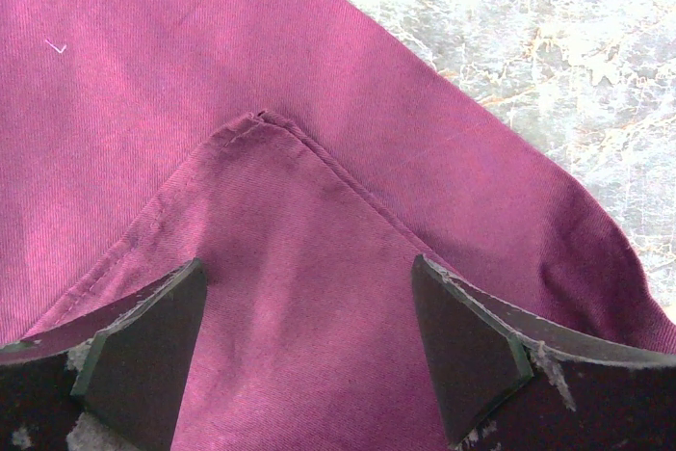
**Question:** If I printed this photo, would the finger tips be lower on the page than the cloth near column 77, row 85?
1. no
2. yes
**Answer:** 2

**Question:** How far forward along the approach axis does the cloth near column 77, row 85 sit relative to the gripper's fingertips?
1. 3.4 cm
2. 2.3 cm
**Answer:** 1

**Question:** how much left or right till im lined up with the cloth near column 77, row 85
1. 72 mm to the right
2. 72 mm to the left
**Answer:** 2

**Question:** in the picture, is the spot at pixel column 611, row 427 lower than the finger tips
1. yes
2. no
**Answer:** 1

